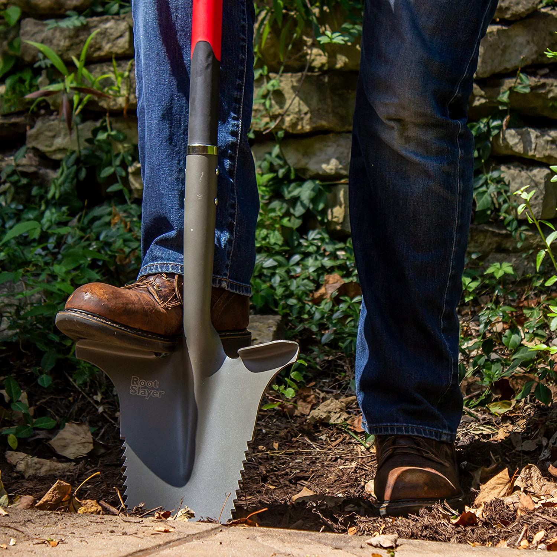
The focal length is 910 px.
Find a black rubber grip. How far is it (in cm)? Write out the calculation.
Pixel: (203, 96)
Endpoints: (202, 143), (204, 41)
Apparent span = √((204 − 202)² + (143 − 41)²) = 102 px
Actual span ≈ 13.6 cm
Depth = focal length × actual span / apparent span = 910 × 13.6 / 102 = 121.3 cm
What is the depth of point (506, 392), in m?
1.56
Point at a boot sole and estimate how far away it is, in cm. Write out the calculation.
Pixel: (135, 336)
Endpoints: (56, 325), (249, 345)
Apparent span = √((249 − 56)² + (345 − 325)²) = 194 px
Actual span ≈ 25.1 cm
Depth = focal length × actual span / apparent span = 910 × 25.1 / 194 = 117.7 cm
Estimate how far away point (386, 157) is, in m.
1.27
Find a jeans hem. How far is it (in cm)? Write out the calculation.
Pixel: (180, 271)
Endpoints: (143, 266), (250, 289)
Apparent span = √((250 − 143)² + (289 − 266)²) = 109 px
Actual span ≈ 15.3 cm
Depth = focal length × actual span / apparent span = 910 × 15.3 / 109 = 127.7 cm
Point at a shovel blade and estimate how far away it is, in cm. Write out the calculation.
Pixel: (188, 420)
Endpoints: (153, 507), (213, 355)
Apparent span = √((213 − 153)² + (507 − 355)²) = 163 px
Actual span ≈ 21.7 cm
Depth = focal length × actual span / apparent span = 910 × 21.7 / 163 = 121.1 cm
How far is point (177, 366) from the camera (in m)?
1.25
